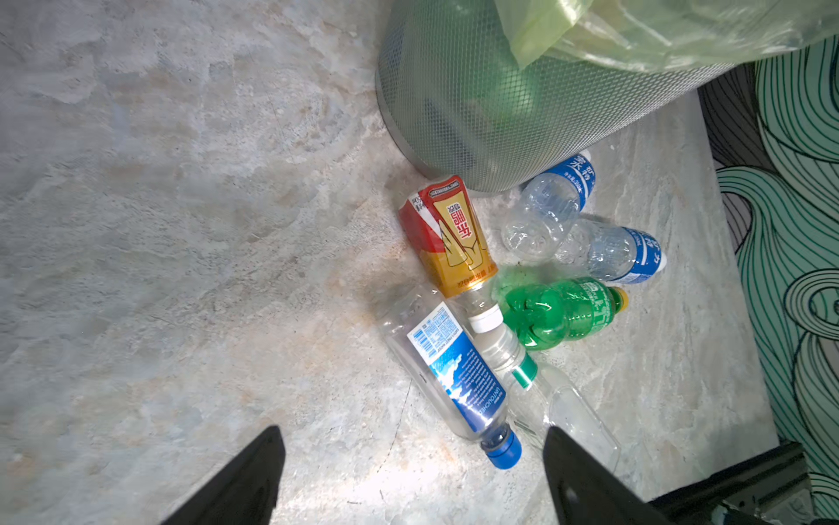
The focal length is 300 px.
which way must the green bottle at x=557, y=312 travel sideways to end up centred in the photo? Return JSON.
=> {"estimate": "left"}
Is the gripper located left or right of the blue-capped bottle at x=426, y=337 in the camera view? Return JSON.
=> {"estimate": "left"}
